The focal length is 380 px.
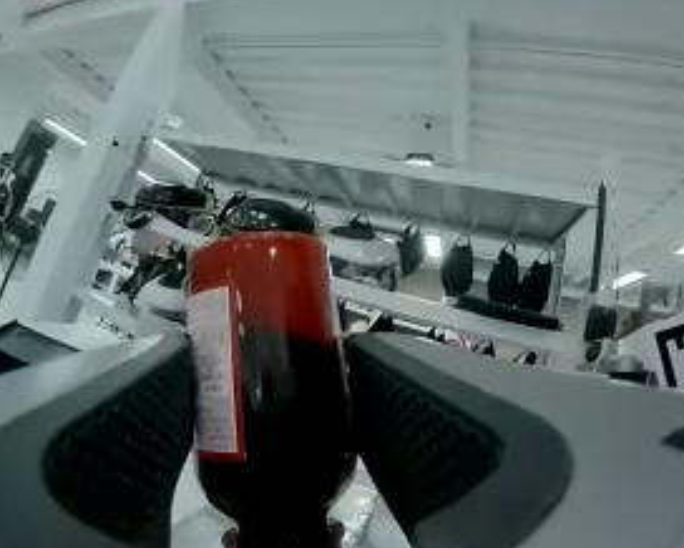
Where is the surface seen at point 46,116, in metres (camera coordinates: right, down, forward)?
(-4.153, -1.980, 4.015)

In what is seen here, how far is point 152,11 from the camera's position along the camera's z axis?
1722 millimetres

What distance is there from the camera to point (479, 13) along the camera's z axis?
4.440 ft

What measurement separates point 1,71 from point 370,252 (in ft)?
17.087

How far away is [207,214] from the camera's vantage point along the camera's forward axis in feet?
5.765

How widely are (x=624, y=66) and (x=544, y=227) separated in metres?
1.128

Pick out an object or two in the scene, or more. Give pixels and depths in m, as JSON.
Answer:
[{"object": "bottle", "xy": [265, 373], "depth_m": 0.114}]

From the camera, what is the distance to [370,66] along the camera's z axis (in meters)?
2.234

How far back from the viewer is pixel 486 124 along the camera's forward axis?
8.318 feet

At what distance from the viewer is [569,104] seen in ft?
6.771

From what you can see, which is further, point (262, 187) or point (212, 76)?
point (212, 76)

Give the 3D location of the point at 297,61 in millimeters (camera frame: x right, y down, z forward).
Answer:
(-278, -1465, 2342)

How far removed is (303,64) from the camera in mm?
2370

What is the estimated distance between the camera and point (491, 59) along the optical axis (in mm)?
1852

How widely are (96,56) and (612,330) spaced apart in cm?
439.5

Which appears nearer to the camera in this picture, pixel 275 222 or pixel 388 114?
pixel 275 222

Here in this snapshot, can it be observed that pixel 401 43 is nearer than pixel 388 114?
Yes

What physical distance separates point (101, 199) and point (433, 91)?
2.152 m
